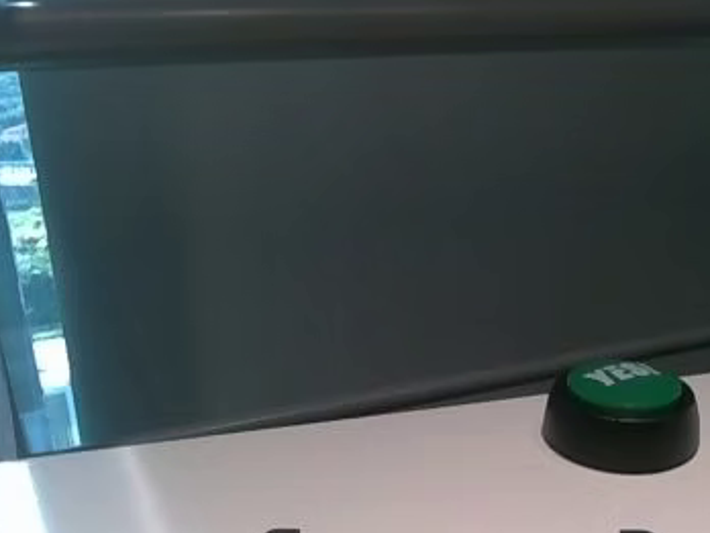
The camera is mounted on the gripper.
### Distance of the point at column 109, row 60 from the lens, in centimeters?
62.1 centimeters

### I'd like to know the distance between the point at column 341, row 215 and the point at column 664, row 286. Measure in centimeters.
51.0 centimeters

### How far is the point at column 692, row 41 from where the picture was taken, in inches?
30.5 inches

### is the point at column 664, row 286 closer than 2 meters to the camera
Yes

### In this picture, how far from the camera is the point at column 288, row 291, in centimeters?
98.1 centimeters

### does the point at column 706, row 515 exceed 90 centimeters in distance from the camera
No

